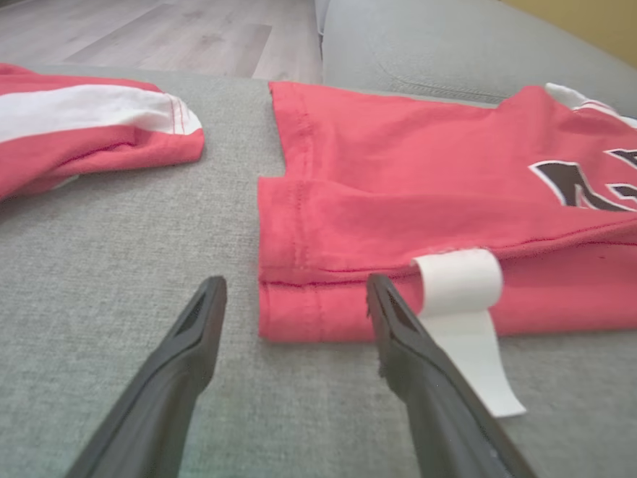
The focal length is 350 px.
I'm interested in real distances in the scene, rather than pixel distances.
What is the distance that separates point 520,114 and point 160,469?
27.7cm

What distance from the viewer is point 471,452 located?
58 mm

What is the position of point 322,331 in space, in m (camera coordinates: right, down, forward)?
(0.001, 0.030, 0.112)

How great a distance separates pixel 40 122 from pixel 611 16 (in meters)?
1.14

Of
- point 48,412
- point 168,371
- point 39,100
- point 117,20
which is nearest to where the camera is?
point 168,371

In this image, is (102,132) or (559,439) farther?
(102,132)

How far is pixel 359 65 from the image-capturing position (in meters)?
0.60

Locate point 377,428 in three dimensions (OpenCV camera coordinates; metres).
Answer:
(0.017, 0.055, 0.100)

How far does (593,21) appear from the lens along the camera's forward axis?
2.893 feet

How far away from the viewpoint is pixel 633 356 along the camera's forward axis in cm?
12.7

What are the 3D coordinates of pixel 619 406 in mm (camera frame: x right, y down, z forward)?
(97, 54, 114)

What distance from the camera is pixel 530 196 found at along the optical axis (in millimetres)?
175

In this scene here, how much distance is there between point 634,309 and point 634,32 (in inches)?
37.50

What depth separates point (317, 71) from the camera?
4.996ft

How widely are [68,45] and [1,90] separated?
5.513 feet

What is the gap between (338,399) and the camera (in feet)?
0.34

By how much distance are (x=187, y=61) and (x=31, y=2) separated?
1337 mm

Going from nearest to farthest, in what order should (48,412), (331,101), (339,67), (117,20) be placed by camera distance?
(48,412) < (331,101) < (339,67) < (117,20)

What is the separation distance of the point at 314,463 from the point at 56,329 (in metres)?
0.09

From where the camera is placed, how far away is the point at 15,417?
8.8 centimetres

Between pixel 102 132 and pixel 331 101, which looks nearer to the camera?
pixel 102 132

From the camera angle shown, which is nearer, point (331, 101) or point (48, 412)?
point (48, 412)

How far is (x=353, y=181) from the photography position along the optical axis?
0.563 feet
